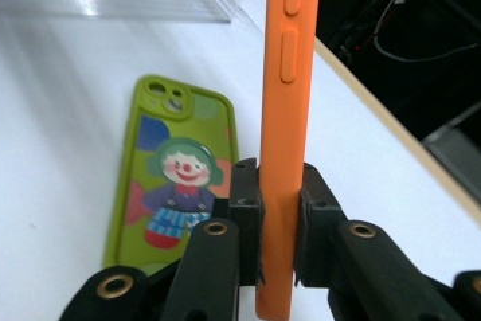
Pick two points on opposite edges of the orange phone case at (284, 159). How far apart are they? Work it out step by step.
Physical size ≈ 1.1 cm
Edge pixels: (261, 157), (303, 161)
Size in pixels = √((303 - 261)² + (161 - 157)²) = 42 px
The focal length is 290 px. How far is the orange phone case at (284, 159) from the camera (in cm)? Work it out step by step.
Depth = focal length · physical size / size in pixels = 290 · 1.1 / 42 = 7.6 cm
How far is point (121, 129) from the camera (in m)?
0.191
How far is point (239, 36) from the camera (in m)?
0.334
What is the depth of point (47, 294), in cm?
12.6
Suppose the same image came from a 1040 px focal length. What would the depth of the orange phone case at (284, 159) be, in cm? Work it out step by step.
Depth = focal length · physical size / size in pixels = 1040 · 1.1 / 42 = 27.2 cm
